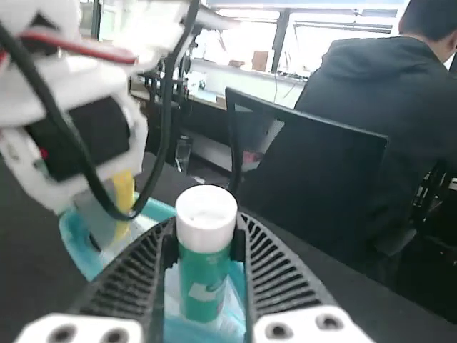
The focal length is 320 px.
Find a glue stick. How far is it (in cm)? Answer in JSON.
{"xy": [205, 257], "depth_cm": 11.9}
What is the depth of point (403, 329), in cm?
34.2
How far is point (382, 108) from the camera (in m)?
0.698
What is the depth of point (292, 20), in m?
2.346
